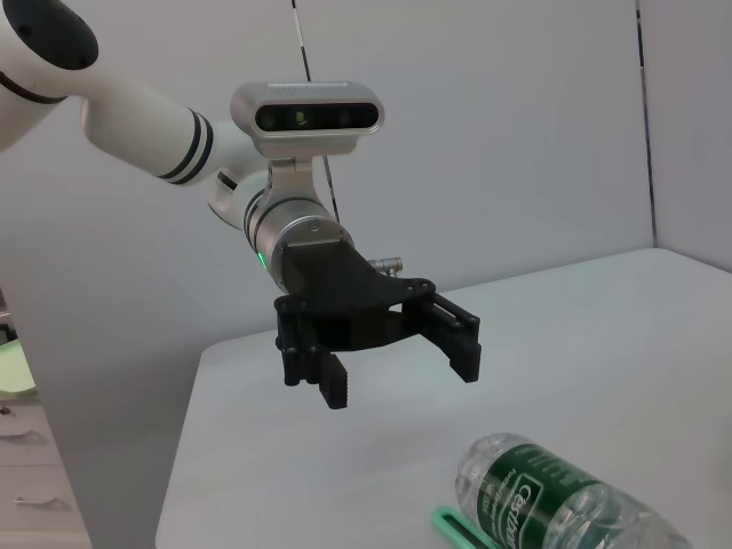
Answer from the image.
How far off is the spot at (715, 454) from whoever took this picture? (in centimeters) 45.8 centimeters
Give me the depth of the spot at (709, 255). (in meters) 0.804 meters
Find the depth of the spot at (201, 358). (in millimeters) 802 millimeters
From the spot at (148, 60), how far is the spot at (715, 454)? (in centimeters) 67.7 centimeters
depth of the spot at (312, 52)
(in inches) 31.3 inches
